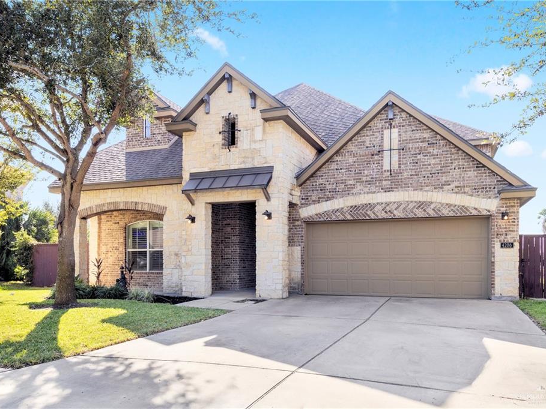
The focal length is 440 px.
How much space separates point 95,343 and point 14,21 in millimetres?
7620

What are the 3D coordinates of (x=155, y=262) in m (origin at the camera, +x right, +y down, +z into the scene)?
(-4.43, 2.18, 16.48)

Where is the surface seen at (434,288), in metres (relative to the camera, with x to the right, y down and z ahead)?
(4.66, 2.44, 12.84)

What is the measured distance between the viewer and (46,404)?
14.9 feet

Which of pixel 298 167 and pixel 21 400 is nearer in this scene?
pixel 21 400

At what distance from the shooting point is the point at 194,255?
14.1 metres

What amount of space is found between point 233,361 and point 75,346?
2.74m

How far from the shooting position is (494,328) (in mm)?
8370

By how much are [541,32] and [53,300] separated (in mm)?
13126

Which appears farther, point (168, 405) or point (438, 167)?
point (438, 167)

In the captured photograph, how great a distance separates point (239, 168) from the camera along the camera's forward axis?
13.8 meters

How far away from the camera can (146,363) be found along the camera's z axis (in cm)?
601

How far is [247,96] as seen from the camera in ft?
45.6

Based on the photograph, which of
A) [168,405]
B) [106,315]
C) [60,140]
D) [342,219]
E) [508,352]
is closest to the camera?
[168,405]

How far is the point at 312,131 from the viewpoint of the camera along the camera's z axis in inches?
590

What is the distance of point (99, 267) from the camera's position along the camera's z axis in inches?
641

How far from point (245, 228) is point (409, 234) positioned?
248 inches

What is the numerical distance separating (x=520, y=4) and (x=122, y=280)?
1331 centimetres

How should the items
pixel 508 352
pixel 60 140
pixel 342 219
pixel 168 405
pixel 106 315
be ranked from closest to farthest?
pixel 168 405, pixel 508 352, pixel 106 315, pixel 60 140, pixel 342 219

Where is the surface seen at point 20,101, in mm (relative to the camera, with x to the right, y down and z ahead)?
(-6358, -2589, 10944)

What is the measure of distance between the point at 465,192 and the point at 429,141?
5.84 feet

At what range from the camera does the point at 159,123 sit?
56.5ft

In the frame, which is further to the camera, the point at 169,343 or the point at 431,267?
the point at 431,267
